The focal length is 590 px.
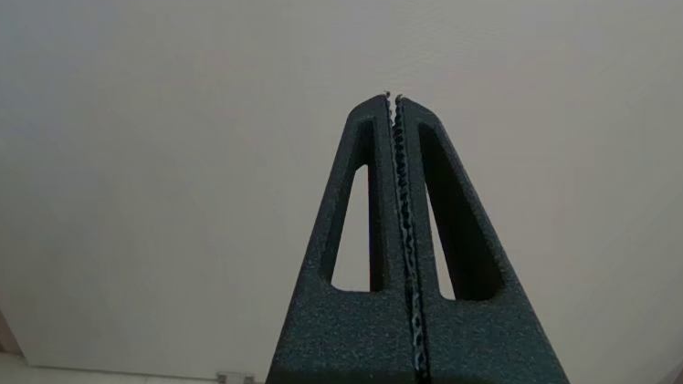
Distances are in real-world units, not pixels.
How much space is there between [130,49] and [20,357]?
24.34 inches

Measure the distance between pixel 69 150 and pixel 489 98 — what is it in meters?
0.430

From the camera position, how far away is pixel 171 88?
55.3cm

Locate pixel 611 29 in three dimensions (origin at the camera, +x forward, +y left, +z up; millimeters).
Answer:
(473, -219, 132)

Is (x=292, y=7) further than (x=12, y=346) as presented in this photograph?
No

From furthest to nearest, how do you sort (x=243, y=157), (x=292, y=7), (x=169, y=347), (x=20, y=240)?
(x=169, y=347) → (x=20, y=240) → (x=243, y=157) → (x=292, y=7)

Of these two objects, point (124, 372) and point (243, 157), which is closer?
point (243, 157)

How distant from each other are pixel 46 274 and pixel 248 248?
281mm

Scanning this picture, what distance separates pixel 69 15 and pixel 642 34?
1.599ft

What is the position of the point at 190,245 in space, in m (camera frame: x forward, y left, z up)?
(0.694, 0.175, -0.062)

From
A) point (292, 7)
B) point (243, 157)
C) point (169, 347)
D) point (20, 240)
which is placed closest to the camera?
point (292, 7)

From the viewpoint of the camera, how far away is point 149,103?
567mm

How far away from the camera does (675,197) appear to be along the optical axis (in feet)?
1.903

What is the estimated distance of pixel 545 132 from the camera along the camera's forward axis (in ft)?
1.786

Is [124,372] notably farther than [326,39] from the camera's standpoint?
Yes

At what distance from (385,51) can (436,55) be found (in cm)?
4.4

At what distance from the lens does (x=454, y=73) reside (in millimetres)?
514

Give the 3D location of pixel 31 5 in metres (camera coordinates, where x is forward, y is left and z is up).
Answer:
(0.510, 0.275, 0.165)

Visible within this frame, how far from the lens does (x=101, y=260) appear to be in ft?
2.388

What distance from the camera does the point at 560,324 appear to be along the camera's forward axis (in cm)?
72.4

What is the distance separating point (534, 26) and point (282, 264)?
15.15 inches

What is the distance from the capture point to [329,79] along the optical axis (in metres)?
0.530

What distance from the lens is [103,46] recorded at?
1.738ft
